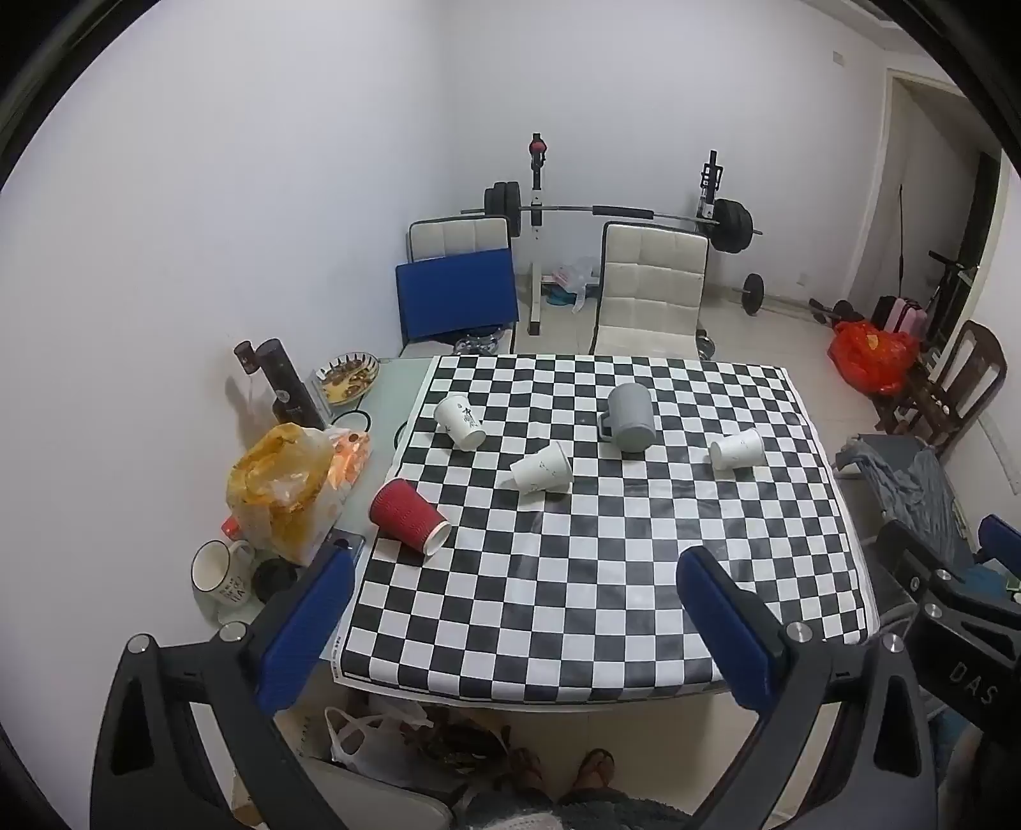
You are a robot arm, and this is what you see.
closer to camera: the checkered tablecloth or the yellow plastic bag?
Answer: yellow plastic bag
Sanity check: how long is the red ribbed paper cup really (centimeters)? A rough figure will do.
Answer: 13
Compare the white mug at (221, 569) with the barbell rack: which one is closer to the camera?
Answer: white mug
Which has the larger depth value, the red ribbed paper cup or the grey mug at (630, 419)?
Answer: grey mug
